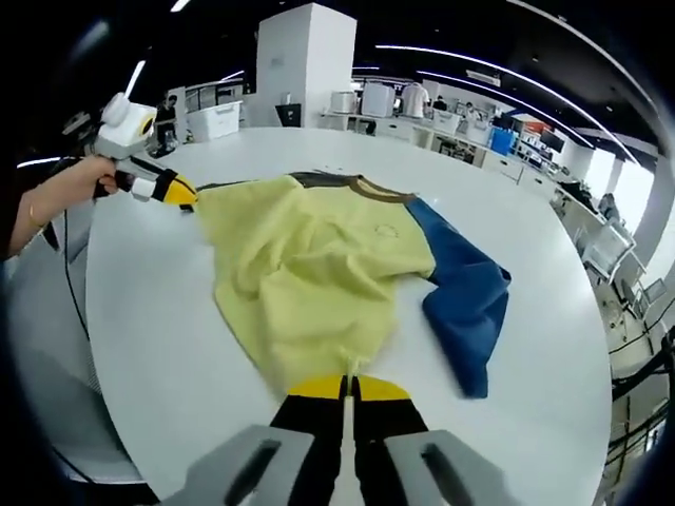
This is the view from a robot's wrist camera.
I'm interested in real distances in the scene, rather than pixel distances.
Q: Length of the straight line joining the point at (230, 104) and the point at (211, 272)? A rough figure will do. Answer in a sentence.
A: It comes to 1404 millimeters.
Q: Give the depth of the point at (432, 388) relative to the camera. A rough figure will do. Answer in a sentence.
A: That's 156 millimeters.
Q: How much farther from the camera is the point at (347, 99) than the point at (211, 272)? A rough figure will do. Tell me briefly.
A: Around 1726 millimeters, I think.
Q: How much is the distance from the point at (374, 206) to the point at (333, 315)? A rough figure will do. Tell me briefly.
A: Somewhere around 235 millimeters.
